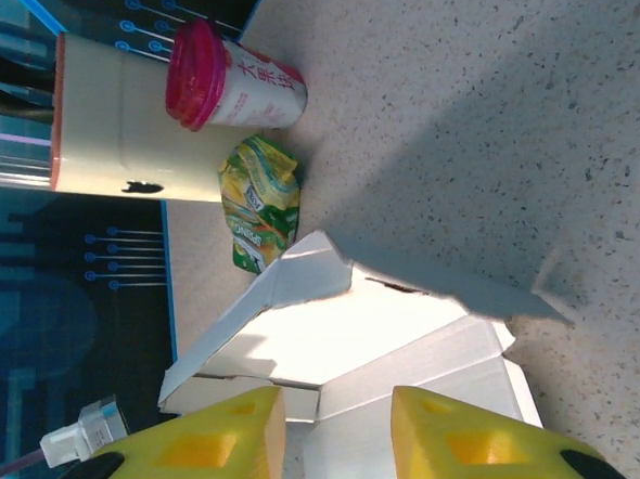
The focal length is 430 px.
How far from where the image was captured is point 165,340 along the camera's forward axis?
2.678ft

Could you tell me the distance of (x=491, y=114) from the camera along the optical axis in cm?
24.2

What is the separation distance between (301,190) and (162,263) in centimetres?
55.2

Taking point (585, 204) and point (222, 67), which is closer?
point (585, 204)

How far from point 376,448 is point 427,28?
11.66 inches

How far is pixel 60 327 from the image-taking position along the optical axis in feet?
2.392

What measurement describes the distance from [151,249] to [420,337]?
0.720 m

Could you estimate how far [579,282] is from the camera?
0.646ft

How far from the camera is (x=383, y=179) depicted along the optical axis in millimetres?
317

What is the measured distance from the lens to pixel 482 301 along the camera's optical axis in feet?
0.571

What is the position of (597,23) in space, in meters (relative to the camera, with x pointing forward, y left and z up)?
(0.197, -0.131, 0.102)

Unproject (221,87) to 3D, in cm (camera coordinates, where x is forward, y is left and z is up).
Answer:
(35.3, 8.0, 12.5)

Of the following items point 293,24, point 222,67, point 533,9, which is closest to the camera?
point 533,9

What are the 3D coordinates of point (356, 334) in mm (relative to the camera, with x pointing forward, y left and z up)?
(282, -24, -63)

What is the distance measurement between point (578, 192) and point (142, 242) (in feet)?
2.693

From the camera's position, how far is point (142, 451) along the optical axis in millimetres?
65

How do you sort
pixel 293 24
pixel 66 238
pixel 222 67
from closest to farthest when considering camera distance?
pixel 222 67 < pixel 293 24 < pixel 66 238

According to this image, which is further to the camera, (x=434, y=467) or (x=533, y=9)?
(x=533, y=9)

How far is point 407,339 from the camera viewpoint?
0.281 meters

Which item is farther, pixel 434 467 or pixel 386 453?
pixel 386 453

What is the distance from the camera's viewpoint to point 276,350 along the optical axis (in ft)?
0.970

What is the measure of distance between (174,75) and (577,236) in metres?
0.349

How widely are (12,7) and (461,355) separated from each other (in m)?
0.627
